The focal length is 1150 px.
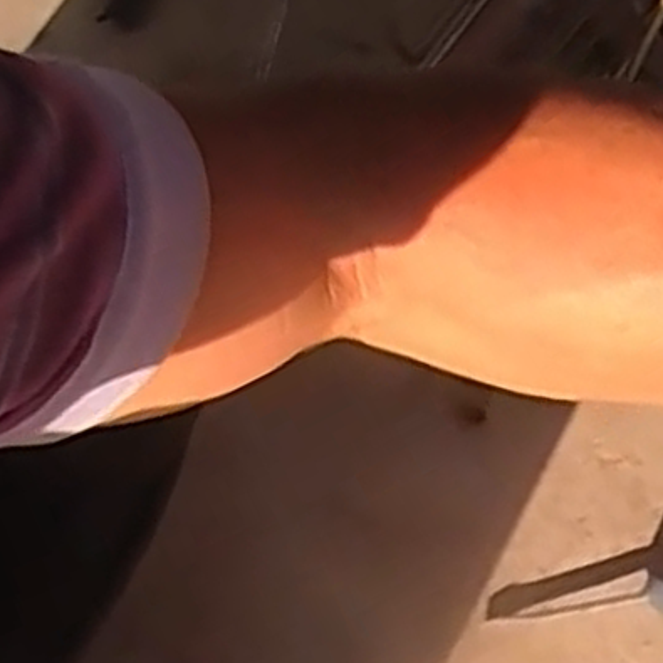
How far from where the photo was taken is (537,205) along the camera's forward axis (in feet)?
0.976

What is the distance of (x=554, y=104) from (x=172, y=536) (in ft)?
1.731

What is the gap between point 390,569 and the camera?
2.446 feet

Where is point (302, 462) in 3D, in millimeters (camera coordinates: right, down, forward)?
(-21, 88, 791)

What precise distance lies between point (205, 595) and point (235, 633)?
0.107ft

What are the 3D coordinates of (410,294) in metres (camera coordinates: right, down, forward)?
(0.021, -0.010, 0.318)

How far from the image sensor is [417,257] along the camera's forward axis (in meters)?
0.309

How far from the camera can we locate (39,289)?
0.239 meters

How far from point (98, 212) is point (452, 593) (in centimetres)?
53.4

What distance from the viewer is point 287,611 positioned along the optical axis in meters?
0.736

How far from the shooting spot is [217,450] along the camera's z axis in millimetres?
789

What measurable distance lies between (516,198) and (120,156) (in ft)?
0.343

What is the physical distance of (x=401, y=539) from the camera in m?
0.756

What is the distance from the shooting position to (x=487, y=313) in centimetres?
30.7

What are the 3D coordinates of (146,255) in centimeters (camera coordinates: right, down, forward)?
(-4.1, -1.7, 25.3)

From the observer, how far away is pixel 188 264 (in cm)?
26.2

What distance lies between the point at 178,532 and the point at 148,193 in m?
0.544
